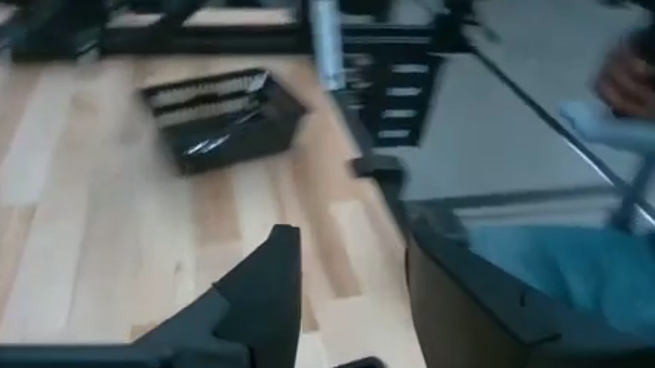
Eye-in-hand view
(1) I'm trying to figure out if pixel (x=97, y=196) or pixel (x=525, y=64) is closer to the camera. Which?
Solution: Pixel (x=97, y=196) sits closer.
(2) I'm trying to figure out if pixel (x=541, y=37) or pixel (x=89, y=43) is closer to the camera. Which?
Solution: Pixel (x=89, y=43) sits closer.
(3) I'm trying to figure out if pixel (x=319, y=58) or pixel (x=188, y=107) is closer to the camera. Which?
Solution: Pixel (x=188, y=107) sits closer.
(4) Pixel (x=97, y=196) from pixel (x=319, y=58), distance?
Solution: Just about 34.7 centimeters.
